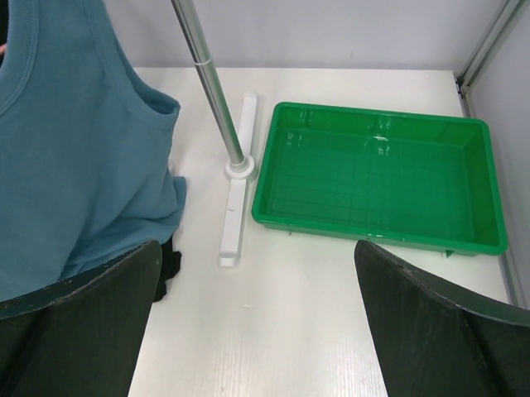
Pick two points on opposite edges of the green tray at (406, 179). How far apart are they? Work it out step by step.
True size ≈ 37.3 cm
Opposite edges: (261, 168), (498, 190)
Size in pixels = √((498 - 261)² + (190 - 168)²) = 238 px
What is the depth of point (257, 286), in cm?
51.2
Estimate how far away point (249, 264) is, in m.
0.530
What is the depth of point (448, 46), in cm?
66.3
